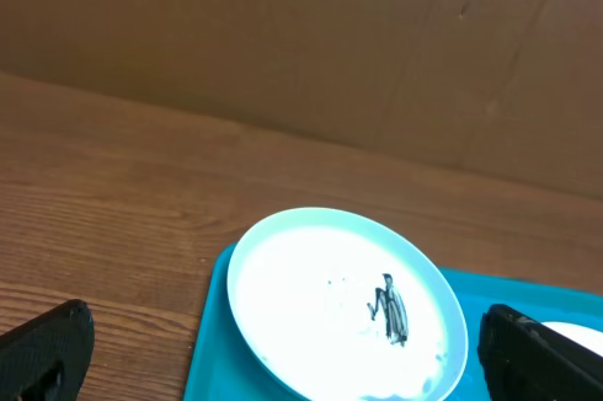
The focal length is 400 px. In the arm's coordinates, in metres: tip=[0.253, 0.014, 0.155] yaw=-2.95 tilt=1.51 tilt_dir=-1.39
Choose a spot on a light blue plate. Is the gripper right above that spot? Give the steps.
Light blue plate: pixel (310, 297)
Going straight down, the gripper lands: below the picture
Error right in the picture: about 0.054 m
Error up in the picture: about 0.164 m
Picture right, in the arm's axes = (cos(yaw), sin(yaw)) = (cos(-2.95), sin(-2.95)) = (-0.982, -0.190)
Picture up, in the arm's axes = (-sin(yaw), cos(yaw)) = (0.190, -0.982)
Move = error right * picture right + error up * picture up = 0.054 * (-0.982, -0.190) + 0.164 * (0.190, -0.982) = (-0.022, -0.171) m
New position = tip + move = (0.253, 0.014) + (-0.022, -0.171) = (0.231, -0.157) m
Length of the move = sqrt((-0.022)^2 + (-0.171)^2) = 0.172 m
Lined up (within 0.02 m)? 0.172 >= 0.02, so no
